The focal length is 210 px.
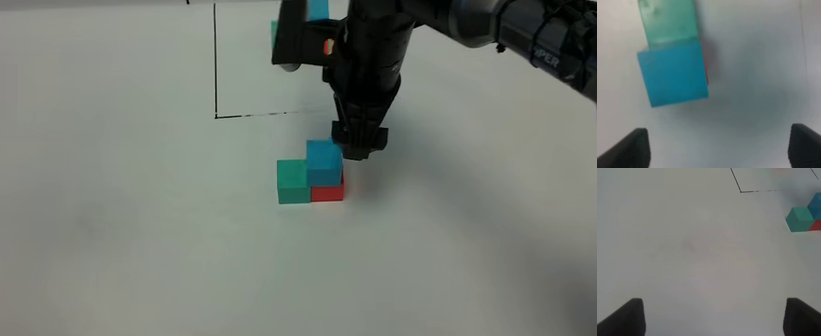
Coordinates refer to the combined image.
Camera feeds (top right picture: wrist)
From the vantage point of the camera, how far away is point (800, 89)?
260mm

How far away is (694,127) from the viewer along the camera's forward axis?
25.4 centimetres

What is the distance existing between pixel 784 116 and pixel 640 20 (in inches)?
7.83

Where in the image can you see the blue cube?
(672,75)

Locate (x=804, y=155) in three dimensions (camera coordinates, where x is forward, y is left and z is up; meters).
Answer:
(0.104, -0.046, -0.035)

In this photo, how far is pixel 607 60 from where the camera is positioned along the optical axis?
0.220 meters

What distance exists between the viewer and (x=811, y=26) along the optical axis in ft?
0.782

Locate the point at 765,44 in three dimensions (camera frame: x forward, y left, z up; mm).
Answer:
(237, -62, 44)

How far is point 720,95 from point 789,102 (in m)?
0.088

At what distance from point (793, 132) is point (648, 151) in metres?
0.079

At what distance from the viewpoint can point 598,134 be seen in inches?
9.44

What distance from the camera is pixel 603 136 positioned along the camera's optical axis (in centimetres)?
24.1

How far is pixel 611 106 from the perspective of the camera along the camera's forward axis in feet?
0.763

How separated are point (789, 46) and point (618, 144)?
8.13 inches

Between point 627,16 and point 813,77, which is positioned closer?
point 627,16

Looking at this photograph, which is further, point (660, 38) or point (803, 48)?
point (803, 48)

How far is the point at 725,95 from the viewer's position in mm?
248

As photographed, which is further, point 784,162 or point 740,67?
point 784,162
